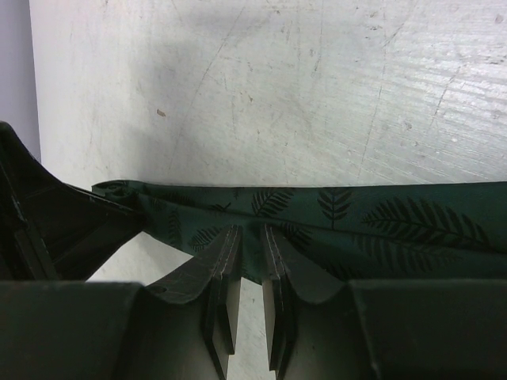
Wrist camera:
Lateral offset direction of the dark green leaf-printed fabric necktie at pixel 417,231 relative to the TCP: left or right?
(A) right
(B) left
A
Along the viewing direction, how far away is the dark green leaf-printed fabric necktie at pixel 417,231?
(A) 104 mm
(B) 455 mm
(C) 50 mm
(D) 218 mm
A
